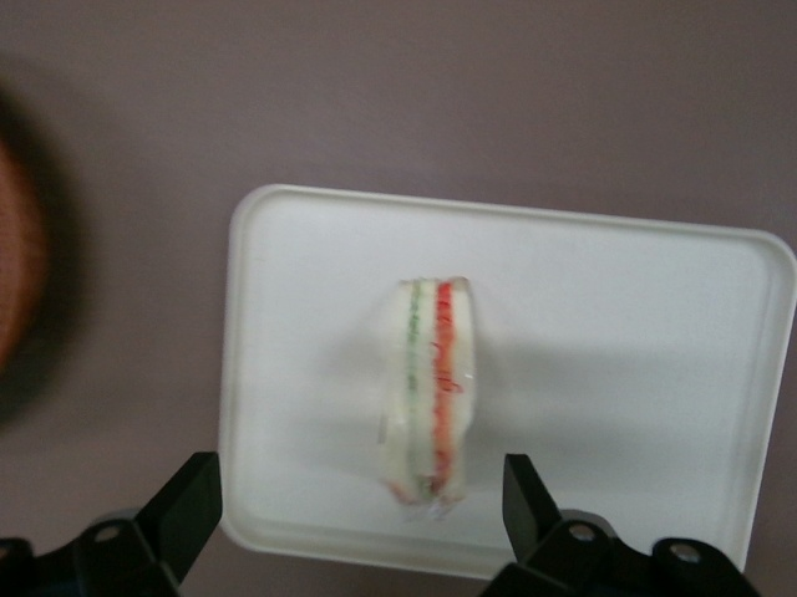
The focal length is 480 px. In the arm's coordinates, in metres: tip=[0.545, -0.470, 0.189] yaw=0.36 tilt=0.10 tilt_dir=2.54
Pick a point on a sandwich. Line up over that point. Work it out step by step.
Sandwich: at (430, 397)
Where the gripper would land: (395, 367)
Error right in the image ≈ 0.023 m
Error up in the image ≈ -0.013 m
Image right, in the arm's axes = (cos(yaw), sin(yaw)) = (cos(0.36), sin(0.36)) = (0.936, 0.352)
Image up, in the arm's axes = (-sin(yaw), cos(yaw)) = (-0.352, 0.936)
Move = error right × image right + error up × image up = 0.023 × (0.936, 0.352) + (-0.013) × (-0.352, 0.936) = (0.026, -0.004) m
Target = tip + move = (0.545, -0.470) + (0.026, -0.004) = (0.571, -0.474) m
Distance to move = √(0.026² + (-0.004)²) = 0.026 m
Lined up before moving (within 0.02 m)? 0.026 ≥ 0.02, so no
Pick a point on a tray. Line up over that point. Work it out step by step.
Tray: at (623, 336)
Where the gripper would land: (395, 367)
Error right in the image ≈ 0.155 m
Error up in the image ≈ 0.015 m
Image right, in the arm's axes = (cos(yaw), sin(yaw)) = (cos(0.36), sin(0.36)) = (0.936, 0.352)
Image up, in the arm's axes = (-sin(yaw), cos(yaw)) = (-0.352, 0.936)
Move = error right × image right + error up × image up = 0.155 × (0.936, 0.352) + 0.015 × (-0.352, 0.936) = (0.140, 0.069) m
Target = tip + move = (0.545, -0.470) + (0.140, 0.069) = (0.685, -0.401) m
Distance to move = √(0.140² + 0.069²) = 0.156 m
Lined up before moving (within 0.02 m)? 0.156 ≥ 0.02, so no
